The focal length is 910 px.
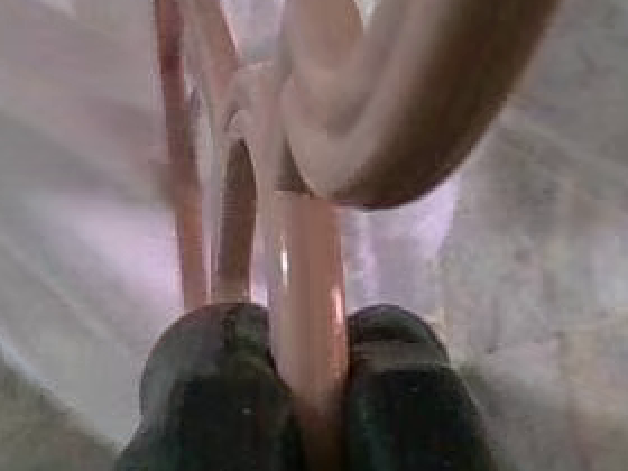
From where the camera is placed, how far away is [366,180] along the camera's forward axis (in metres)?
0.068

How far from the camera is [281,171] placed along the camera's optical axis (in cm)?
7.9

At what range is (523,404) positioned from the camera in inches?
28.92

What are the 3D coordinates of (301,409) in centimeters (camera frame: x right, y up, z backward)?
(-0.1, -1.5, -7.5)

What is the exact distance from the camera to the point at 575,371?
0.735 meters

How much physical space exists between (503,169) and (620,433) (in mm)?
250

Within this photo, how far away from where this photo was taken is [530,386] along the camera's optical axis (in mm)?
739

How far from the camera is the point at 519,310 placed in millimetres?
766

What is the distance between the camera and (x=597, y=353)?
2.416ft

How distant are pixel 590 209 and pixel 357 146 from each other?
75.4 centimetres

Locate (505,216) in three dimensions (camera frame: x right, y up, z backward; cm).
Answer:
(16.5, 1.5, -80.3)

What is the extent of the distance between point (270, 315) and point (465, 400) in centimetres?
1.9

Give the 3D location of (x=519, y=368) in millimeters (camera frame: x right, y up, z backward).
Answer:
(167, -110, -747)

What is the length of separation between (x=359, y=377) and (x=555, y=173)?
2.504ft

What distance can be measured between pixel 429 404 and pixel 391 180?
1.8cm

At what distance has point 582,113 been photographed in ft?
2.712

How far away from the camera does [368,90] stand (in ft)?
0.235
